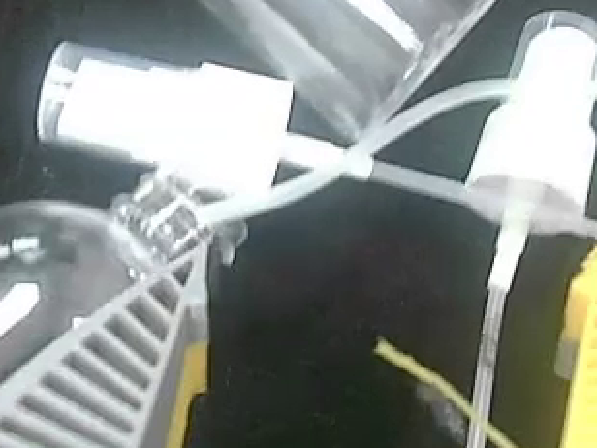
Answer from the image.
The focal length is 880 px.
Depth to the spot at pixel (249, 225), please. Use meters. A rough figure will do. 0.17
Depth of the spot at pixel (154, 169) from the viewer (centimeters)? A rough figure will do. 16
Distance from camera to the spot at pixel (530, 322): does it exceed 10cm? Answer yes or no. yes
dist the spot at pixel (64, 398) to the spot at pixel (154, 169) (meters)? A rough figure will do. 0.07
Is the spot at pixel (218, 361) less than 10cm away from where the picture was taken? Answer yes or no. no
